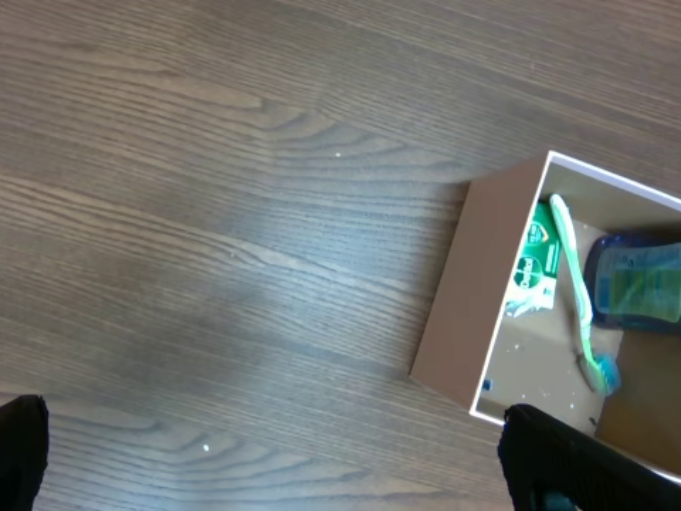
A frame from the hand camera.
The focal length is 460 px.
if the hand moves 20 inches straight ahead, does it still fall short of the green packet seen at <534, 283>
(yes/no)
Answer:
no
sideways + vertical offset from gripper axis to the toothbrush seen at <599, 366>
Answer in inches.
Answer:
right 11.1, then down 7.5
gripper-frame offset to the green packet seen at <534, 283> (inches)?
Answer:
right 8.4, then down 4.6, then forward 10.4
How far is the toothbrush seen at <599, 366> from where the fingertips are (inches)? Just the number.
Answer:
16.6
